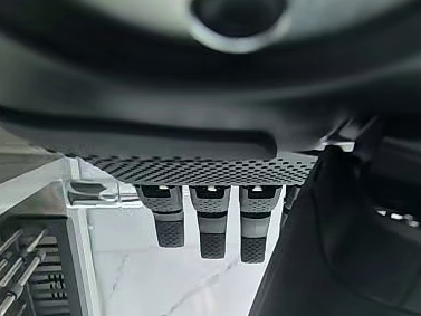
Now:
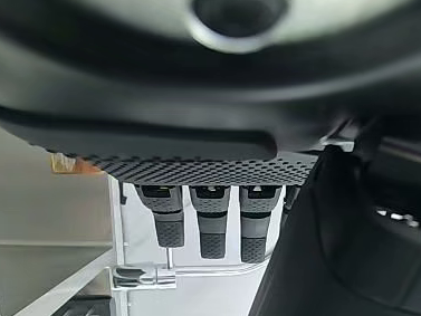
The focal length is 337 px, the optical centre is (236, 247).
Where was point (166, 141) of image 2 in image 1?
on the gripper
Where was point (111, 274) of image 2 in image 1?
[64, 188]
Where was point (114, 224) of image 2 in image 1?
hidden
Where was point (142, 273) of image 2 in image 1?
[102, 188]
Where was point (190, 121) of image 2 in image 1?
on the gripper
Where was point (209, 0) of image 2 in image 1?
on the gripper
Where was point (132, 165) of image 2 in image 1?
on the gripper
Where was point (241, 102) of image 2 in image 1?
on the gripper
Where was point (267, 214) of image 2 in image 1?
on the gripper
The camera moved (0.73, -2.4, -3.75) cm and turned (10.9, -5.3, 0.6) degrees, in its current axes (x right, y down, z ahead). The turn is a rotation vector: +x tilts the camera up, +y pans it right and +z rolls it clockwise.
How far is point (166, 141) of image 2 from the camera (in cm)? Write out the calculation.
Match in image 1: it moves with the camera, so can't triangulate
Depth by eye: about 6.3 cm
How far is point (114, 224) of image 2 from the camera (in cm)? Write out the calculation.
Match in image 1: hidden, so can't triangulate
Depth by eye: about 54.2 cm
